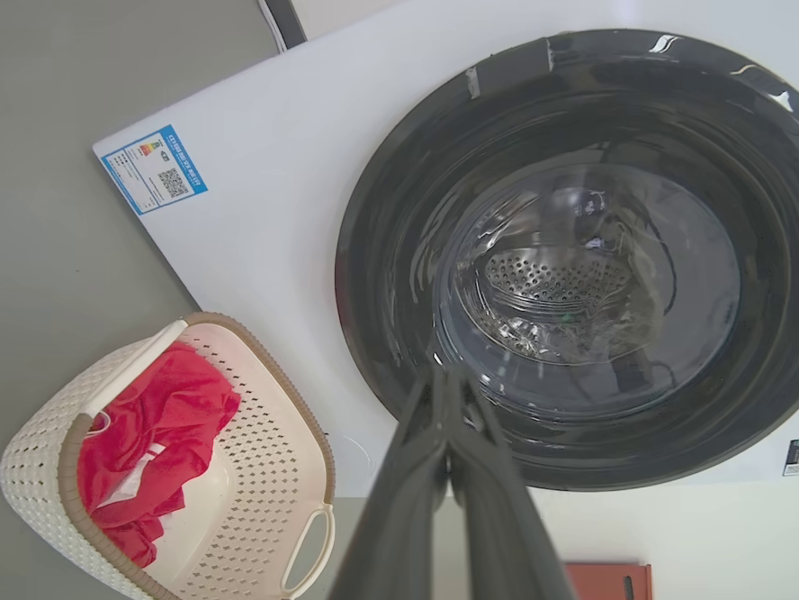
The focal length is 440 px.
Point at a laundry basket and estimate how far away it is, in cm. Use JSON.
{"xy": [216, 575], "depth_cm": 47.9}
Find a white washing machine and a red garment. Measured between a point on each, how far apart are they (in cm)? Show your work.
White washing machine: at (640, 204), depth ≈ 40.4 cm
Red garment: at (172, 411), depth ≈ 42.7 cm
Offset across the image ≈ 48.8 cm
Depth offset = 42.7 - 40.4 = 2.3 cm
Distance = √(offset across the image² + depth offset²) = √(48.8² + 2.3²) = 48.9 cm
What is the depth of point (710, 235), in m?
0.395
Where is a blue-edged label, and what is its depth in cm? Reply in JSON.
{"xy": [152, 168], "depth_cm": 45.9}
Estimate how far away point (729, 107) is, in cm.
31.1
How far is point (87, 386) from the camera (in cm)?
36.4
